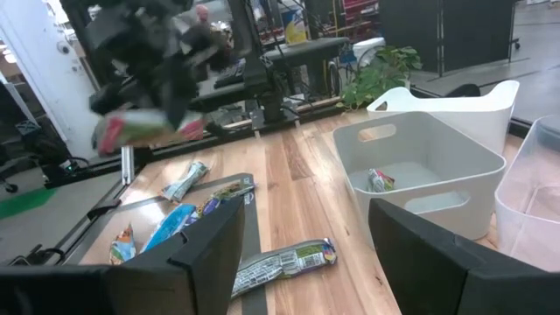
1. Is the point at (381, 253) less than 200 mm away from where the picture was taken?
yes
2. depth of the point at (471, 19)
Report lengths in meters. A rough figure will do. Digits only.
3.32
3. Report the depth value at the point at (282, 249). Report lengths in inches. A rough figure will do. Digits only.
12
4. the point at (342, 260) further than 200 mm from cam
yes
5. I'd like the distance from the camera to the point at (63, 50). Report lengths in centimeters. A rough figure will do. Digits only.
325
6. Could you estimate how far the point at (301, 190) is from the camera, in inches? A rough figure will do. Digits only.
18
